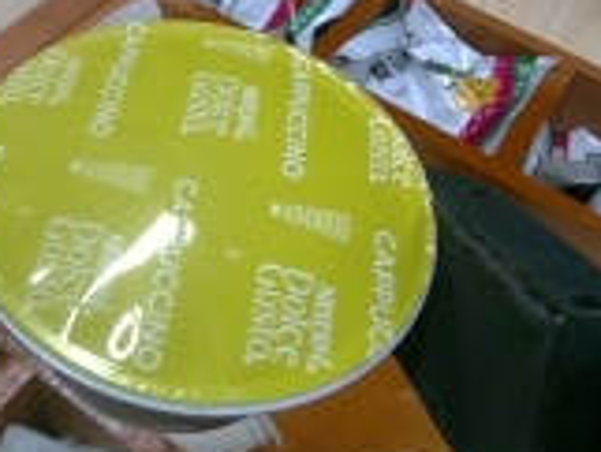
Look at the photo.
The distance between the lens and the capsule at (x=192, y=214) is 0.086 metres.
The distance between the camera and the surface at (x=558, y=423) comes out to 0.078 metres.
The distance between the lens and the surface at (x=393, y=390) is 0.253 metres.
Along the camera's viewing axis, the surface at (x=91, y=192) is 0.085 metres out.
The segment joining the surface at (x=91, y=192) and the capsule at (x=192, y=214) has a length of 0.011 metres.
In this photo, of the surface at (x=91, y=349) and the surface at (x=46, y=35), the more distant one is the surface at (x=46, y=35).
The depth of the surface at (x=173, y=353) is 0.077 metres.
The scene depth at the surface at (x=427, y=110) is 0.278 metres.
